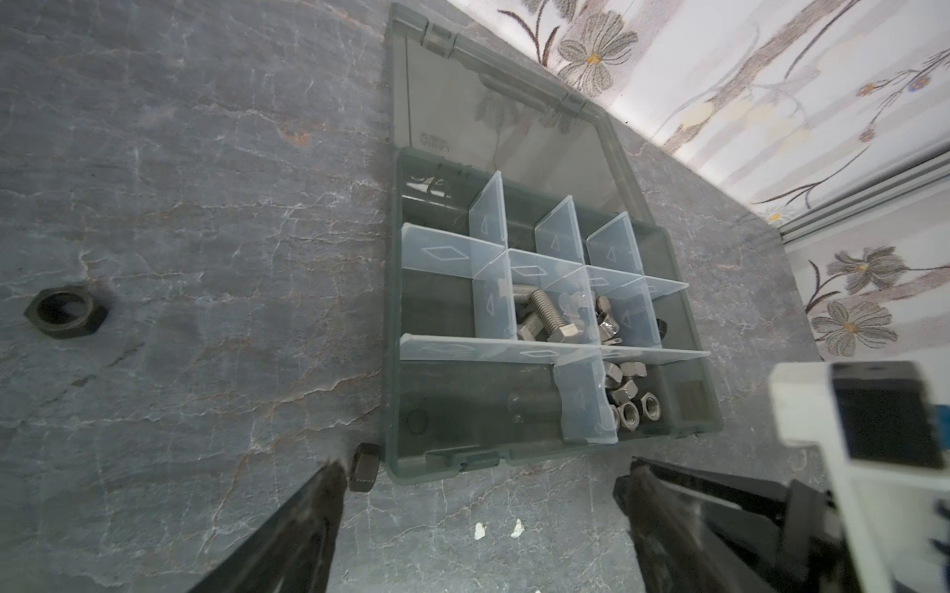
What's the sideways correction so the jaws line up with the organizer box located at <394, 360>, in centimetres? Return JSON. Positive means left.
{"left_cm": 4.8}
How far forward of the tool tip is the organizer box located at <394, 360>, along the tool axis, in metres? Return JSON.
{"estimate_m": 0.085}
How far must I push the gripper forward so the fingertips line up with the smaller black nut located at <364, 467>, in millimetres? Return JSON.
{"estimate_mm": 61}
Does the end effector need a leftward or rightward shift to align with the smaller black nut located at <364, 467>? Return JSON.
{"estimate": "left"}
